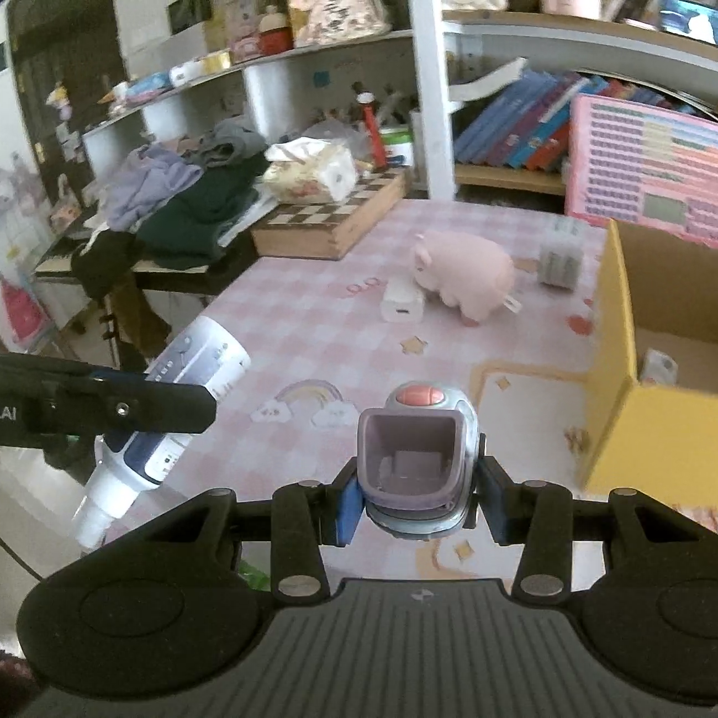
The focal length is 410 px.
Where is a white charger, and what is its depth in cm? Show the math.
Location: (401, 301)
Opposite edges: (381, 299), (425, 299)
Size in the image = 425 - 381 = 44 px
True size ~ 4.5 cm
Depth = focal length * true size / size in the image = 410 * 4.5 / 44 = 41.9 cm
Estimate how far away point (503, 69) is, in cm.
51.8
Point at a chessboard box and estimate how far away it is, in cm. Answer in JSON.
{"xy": [334, 221], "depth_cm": 52.7}
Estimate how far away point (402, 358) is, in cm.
39.4
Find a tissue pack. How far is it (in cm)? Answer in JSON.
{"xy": [312, 172], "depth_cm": 53.2}
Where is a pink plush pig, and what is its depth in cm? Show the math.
Location: (467, 274)
Opposite edges: (419, 235), (519, 309)
Size in the image = sqrt((519 - 419)**2 + (309 - 235)**2) = 124 px
True size ~ 12.3 cm
Depth = focal length * true size / size in the image = 410 * 12.3 / 124 = 40.7 cm
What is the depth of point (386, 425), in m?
0.13
